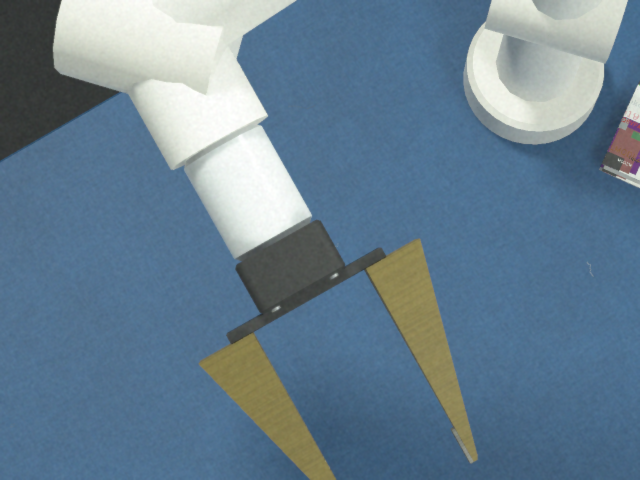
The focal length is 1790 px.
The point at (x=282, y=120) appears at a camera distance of 4 feet.
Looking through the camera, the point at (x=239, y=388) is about 3 feet away.
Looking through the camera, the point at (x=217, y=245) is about 4 feet away.
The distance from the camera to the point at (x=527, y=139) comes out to 4 feet.
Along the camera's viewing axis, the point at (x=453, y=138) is 4 feet out.
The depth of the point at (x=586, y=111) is 4 feet.
